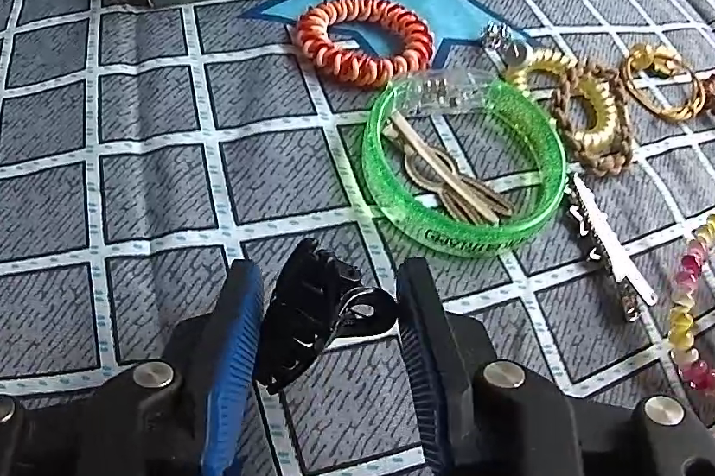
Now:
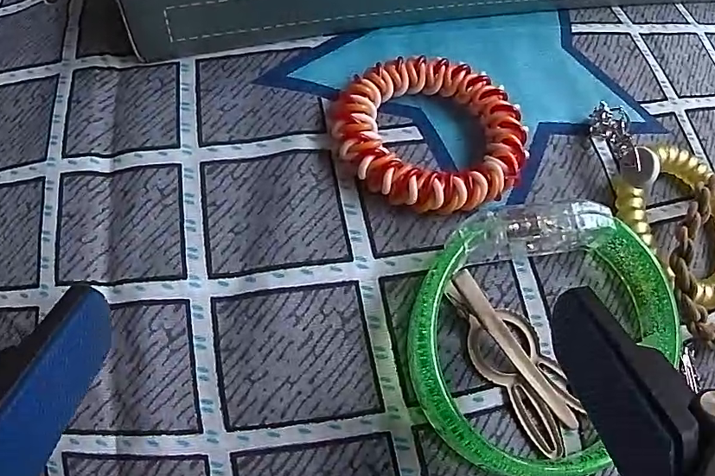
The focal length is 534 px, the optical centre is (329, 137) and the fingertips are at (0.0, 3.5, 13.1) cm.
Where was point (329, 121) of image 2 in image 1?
[293, 36]
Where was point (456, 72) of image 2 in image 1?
[380, 4]
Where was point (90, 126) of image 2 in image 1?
[118, 46]
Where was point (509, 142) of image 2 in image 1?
[420, 41]
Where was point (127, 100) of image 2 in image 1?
[145, 30]
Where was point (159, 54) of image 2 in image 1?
[166, 1]
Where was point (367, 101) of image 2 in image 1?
[319, 19]
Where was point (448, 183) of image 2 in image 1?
[379, 64]
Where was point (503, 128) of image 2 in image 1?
[415, 33]
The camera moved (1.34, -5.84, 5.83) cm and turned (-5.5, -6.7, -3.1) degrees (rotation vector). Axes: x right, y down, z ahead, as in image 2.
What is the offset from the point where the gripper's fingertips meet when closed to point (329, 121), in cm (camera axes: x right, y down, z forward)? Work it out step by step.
Match in image 1: (293, 36)
Lens distortion: small
Corrected for the turn = (293, 36) rotated by (5.5, 6.7, 3.1) degrees = (362, -18)
Parallax in y = -18 - 121 = -139 px
Pixels from centre = -18 - 137 = -155 px
Depth = (focal length * move down - pixels from centre * move ahead) / parallax = (534 * (-5.84) - (-155) * 5.83) / (-139) = (-3118.56 - (-903.65)) / (-139) = -2214.91 / (-139) = 15.9 cm
Right of the camera = (x - centre x) * depth / focal length = (329 - 329) * 15.9 / 534 = 0.0 cm
Down from the camera = (y - centre y) * depth / focal length = (121 - 137) * 15.9 / 534 = -0.5 cm
Offset = (right, down, depth) - fingertips = (0.0, -0.5, 15.9) - (0.0, 3.5, 13.1) = (0.0, -4.0, 2.8) cm
Between the fingers? no
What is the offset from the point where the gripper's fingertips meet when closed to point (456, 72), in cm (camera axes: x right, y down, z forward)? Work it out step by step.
Match in image 1: (380, 4)
Lens distortion: small
Corrected for the turn = (380, 4) rotated by (5.5, 6.7, 3.1) degrees = (455, -50)
Parallax in y = -50 - 72 = -122 px
Pixels from centre = -50 - 137 = -187 px
Depth = (focal length * move down - pixels from centre * move ahead) / parallax = (534 * (-5.84) - (-187) * 5.83) / (-122) = (-3118.56 - (-1090.21)) / (-122) = -2028.35 / (-122) = 16.6 cm
Right of the camera ~ 4.1 cm
Down from the camera ~ -2.1 cm
Offset = (right, down, depth) - fingertips = (4.1, -2.1, 16.6) - (0.0, 3.5, 13.1) = (4.1, -5.6, 3.5) cm
Between the fingers? no
